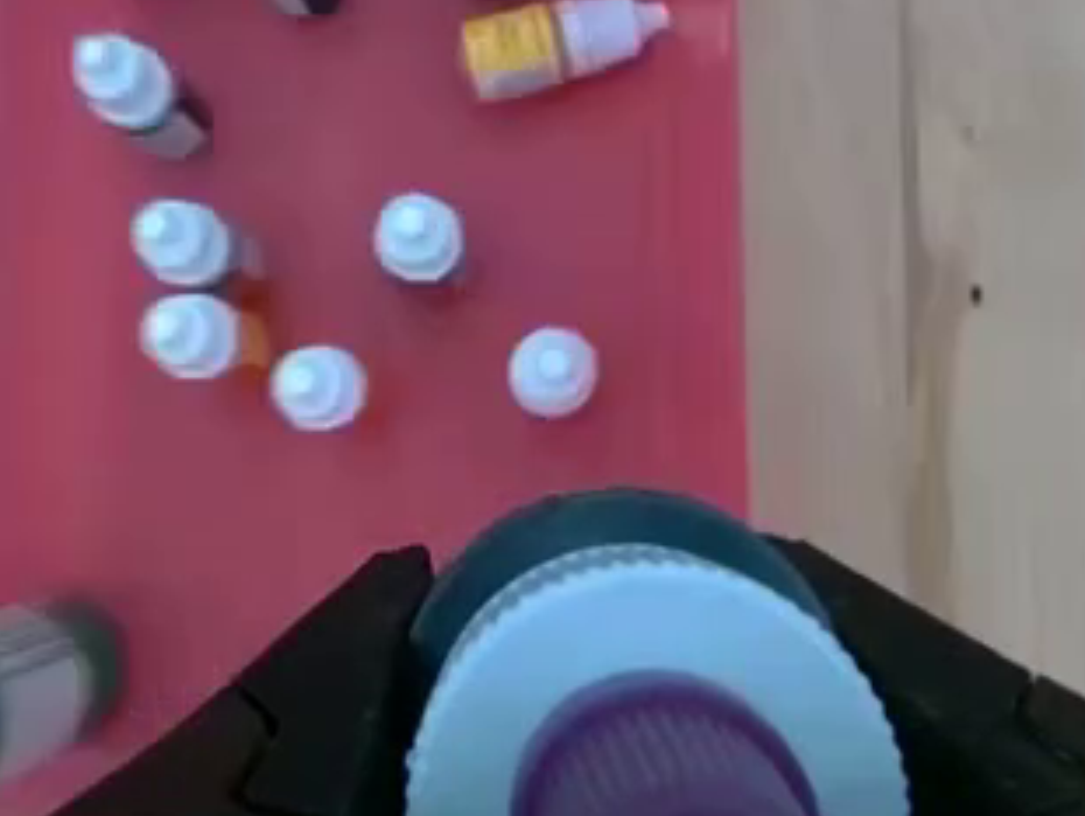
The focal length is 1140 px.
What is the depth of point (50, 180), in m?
0.277
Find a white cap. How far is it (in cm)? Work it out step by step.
Position in the image: (554, 358)
Edge pixels: (553, 327), (553, 415)
Apparent span = 415 - 327 = 88 px
Real span: about 1.7 cm
Depth = focal length * real span / apparent span = 1140 * 1.7 / 88 = 22.0 cm
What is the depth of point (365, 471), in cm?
26.3
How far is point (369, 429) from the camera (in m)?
0.264
